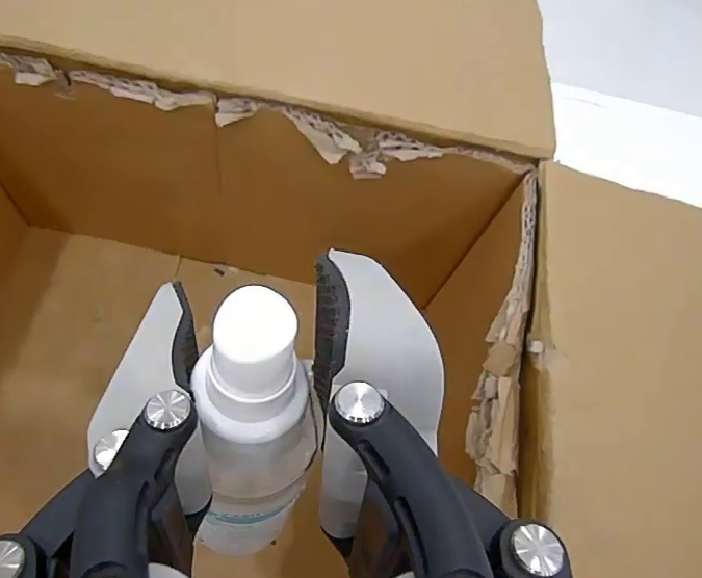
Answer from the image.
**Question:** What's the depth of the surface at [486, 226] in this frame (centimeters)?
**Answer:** 26.9

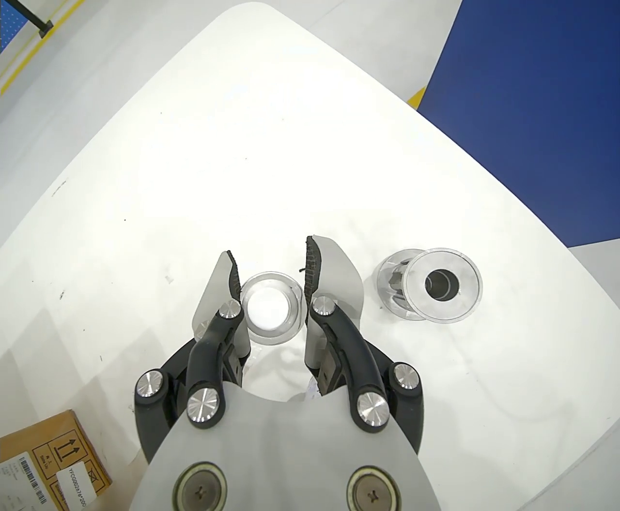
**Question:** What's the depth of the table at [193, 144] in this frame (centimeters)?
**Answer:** 25.4

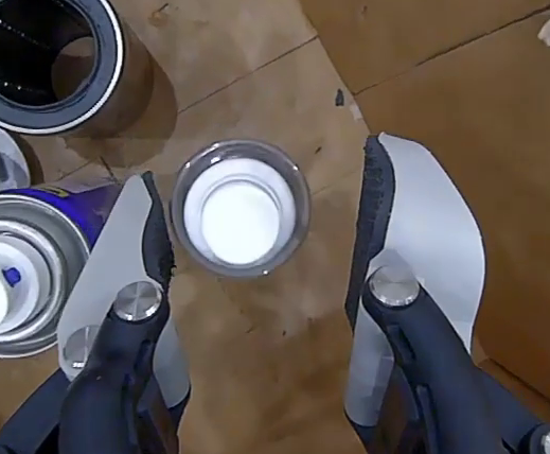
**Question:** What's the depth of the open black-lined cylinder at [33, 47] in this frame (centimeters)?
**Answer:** 19.0

